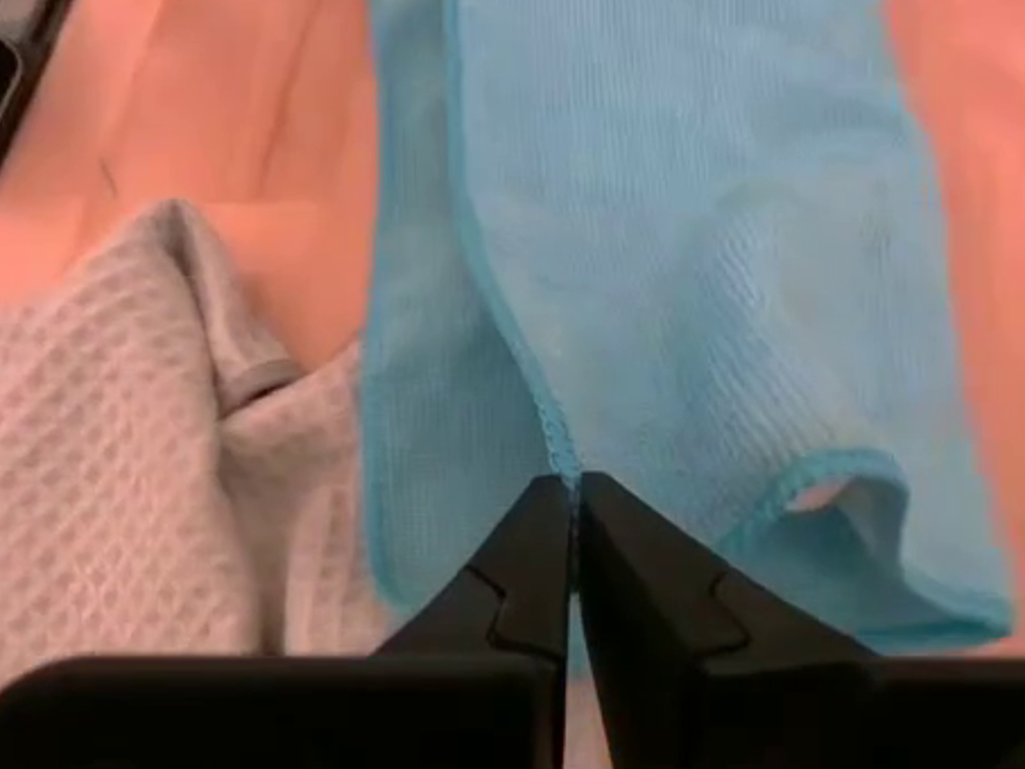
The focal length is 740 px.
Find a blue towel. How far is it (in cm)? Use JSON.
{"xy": [702, 66], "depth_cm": 20.7}
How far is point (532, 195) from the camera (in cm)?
19.3
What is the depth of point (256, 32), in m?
0.274
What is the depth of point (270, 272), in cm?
23.1
